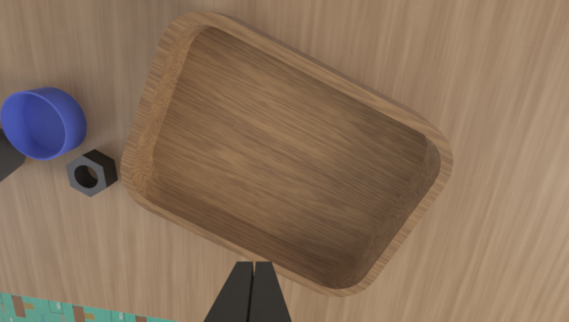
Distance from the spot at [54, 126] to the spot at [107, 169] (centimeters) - 5.6 centimeters
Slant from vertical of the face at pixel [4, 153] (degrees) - 12 degrees
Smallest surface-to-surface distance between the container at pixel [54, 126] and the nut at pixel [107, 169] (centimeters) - 0.8 centimeters
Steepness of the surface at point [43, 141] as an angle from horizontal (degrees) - 1 degree
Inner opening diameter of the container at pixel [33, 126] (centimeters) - 5.1 centimeters
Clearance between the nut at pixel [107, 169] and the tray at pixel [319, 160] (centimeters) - 2.8 centimeters
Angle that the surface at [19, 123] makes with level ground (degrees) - 90 degrees
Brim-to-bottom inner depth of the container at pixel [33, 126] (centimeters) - 1.9 centimeters
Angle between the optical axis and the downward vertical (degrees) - 21 degrees
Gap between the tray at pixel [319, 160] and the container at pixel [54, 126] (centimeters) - 5.1 centimeters
